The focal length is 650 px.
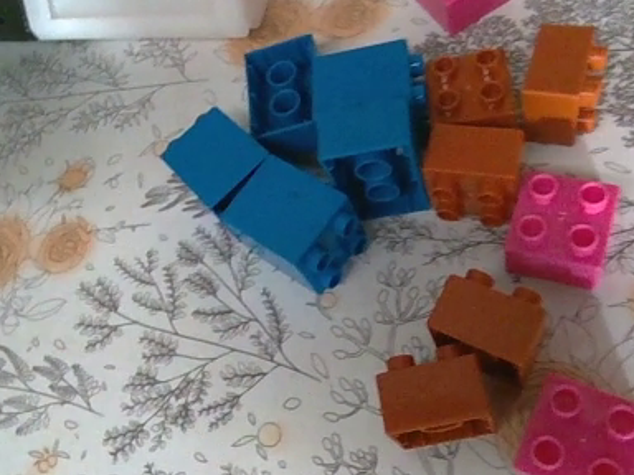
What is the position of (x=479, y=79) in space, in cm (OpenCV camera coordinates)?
(6.2, -6.0, 25.0)

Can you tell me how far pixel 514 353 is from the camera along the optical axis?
0.624 feet

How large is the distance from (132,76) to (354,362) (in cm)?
19.7

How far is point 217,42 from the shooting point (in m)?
0.329

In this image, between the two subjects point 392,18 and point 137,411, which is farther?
point 392,18

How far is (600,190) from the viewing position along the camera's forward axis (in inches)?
8.40

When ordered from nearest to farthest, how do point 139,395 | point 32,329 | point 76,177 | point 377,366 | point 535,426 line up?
point 535,426, point 377,366, point 139,395, point 32,329, point 76,177

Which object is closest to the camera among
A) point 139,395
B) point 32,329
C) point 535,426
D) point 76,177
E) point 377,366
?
point 535,426

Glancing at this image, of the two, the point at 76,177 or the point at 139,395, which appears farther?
the point at 76,177

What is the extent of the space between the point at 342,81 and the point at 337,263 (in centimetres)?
7.1

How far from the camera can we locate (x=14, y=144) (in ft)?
1.119

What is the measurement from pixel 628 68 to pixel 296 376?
0.177 m

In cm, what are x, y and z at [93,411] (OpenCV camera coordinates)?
(-9.1, 7.1, 25.8)

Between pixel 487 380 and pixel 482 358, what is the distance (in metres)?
0.018

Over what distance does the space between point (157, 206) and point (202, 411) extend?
0.099m

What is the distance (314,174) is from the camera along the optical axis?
10.85 inches

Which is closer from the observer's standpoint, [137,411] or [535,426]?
[535,426]

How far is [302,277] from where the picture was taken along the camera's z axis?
236mm

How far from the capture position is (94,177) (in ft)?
1.030

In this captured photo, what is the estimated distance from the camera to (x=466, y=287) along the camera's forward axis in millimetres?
203

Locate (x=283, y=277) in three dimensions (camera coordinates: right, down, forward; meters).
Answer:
(-0.014, 0.016, 0.259)

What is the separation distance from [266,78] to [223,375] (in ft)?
0.413

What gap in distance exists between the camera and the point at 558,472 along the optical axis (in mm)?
182
